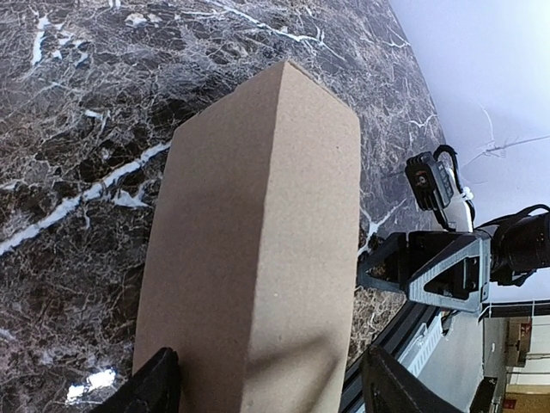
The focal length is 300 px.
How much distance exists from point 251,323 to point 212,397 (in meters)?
0.030

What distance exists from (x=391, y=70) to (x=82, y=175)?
46.6 centimetres

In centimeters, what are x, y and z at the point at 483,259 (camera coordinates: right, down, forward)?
(18.2, 4.4, 20.1)

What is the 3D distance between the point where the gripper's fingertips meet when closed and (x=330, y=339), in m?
0.021

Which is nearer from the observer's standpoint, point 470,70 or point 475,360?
point 470,70

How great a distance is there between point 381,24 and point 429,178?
1.286ft

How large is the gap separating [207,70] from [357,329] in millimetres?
265

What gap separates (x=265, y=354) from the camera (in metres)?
0.078

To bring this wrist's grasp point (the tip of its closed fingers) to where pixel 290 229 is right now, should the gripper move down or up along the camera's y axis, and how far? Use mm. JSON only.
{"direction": "up", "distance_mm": 47}

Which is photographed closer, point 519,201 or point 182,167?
point 182,167

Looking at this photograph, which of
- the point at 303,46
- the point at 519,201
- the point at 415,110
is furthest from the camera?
the point at 519,201

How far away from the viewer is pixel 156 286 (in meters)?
0.126

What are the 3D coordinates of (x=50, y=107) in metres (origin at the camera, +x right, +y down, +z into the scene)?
(-0.122, -0.056, 0.128)

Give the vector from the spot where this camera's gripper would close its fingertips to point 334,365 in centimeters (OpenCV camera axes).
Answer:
(2.2, 0.3, 0.3)

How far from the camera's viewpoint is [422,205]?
0.860ft

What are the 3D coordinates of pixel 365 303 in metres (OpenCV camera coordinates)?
(0.099, 0.096, 0.276)

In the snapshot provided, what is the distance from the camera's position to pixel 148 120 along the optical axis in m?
0.167

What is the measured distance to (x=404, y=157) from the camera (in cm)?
38.5

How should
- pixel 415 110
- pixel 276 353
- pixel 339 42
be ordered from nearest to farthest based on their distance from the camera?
pixel 276 353 < pixel 339 42 < pixel 415 110

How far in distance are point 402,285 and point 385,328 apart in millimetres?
55

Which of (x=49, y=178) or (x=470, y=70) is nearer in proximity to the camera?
(x=49, y=178)

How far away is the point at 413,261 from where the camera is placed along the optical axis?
0.941ft

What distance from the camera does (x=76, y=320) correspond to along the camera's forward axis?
0.406 ft

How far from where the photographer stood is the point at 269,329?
8.0cm

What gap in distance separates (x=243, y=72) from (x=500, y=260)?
324mm

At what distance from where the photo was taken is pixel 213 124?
0.125 meters

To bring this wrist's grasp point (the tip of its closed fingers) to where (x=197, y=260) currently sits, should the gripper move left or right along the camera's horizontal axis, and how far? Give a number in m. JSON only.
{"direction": "left", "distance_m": 0.028}
